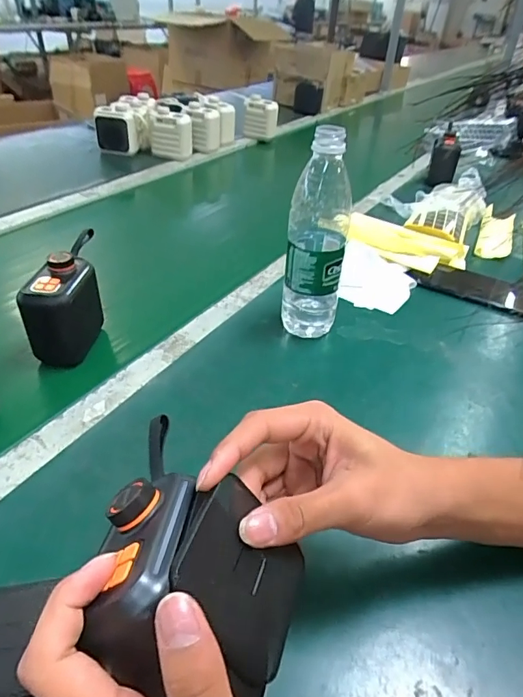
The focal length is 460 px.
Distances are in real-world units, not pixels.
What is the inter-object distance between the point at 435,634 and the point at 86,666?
231 millimetres

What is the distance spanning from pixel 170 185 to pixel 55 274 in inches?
24.31

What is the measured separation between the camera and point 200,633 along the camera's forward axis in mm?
170

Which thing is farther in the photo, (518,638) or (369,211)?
(369,211)

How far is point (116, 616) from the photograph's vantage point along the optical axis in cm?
18.5

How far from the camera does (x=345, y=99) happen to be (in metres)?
1.547

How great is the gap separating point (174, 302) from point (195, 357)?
53.0 centimetres

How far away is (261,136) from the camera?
122.6 cm

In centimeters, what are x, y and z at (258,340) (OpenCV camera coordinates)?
(-0.3, -1.0, 53.7)

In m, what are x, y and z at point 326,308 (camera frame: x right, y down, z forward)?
(0.076, -0.047, 0.536)

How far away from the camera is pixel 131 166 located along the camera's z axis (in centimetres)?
105.8

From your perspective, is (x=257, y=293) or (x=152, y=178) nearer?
(x=257, y=293)

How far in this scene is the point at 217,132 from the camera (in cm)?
108.3

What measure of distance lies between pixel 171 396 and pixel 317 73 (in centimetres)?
133.3

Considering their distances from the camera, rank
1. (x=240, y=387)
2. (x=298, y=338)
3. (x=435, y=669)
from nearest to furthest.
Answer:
(x=435, y=669)
(x=240, y=387)
(x=298, y=338)

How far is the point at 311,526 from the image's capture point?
0.233 metres

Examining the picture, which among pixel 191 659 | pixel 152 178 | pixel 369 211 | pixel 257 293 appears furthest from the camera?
pixel 152 178

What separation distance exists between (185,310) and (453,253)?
57.2 centimetres

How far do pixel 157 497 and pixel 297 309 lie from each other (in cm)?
34.0

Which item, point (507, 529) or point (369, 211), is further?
point (369, 211)

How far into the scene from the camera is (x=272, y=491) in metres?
0.281

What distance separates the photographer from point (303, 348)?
0.540 metres

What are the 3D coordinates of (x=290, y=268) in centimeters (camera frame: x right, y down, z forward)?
(3.2, -8.7, 50.3)
